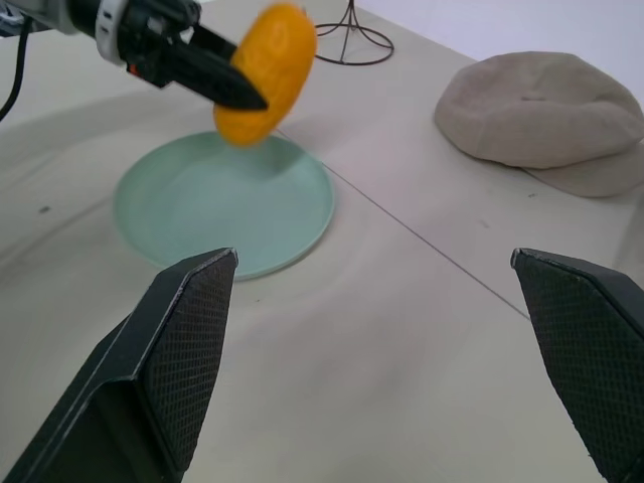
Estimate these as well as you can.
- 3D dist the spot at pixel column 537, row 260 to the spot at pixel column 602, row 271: 1.6 cm.
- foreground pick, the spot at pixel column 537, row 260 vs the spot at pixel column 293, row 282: The spot at pixel column 537, row 260.
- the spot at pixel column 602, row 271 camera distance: 7.6 cm.
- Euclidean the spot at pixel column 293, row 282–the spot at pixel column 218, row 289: 23.0 cm.
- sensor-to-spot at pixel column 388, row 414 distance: 25.3 cm.
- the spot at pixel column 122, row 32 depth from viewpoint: 27.1 cm.
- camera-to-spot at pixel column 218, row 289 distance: 9.0 cm.
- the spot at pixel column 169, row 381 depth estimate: 6.5 cm.
